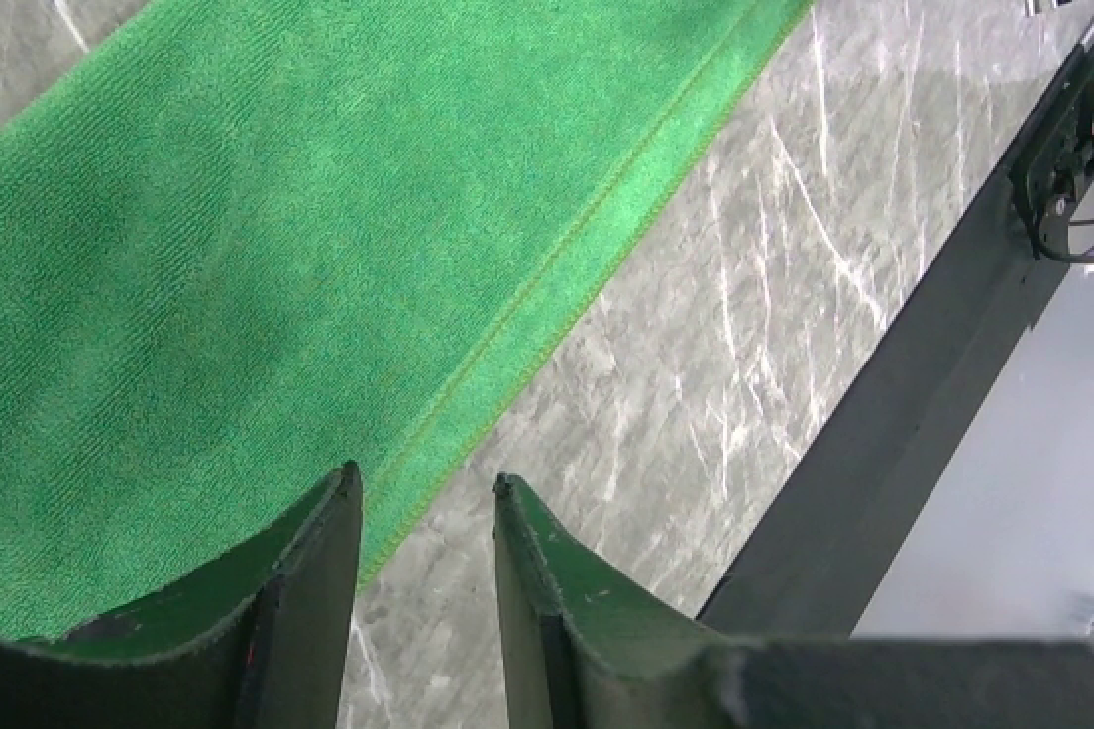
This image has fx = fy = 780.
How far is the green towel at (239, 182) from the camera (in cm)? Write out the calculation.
Real span ≈ 15.2 cm
Edges: (116, 35), (465, 451)
Span in pixels = √((465 − 116)² + (451 − 35)²) = 543 px
Distance from the camera = focal length × real span / span in pixels = 780 × 15.2 / 543 = 21.8 cm
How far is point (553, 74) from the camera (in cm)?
25.0
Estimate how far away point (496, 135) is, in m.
0.242
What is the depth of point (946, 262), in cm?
42.7
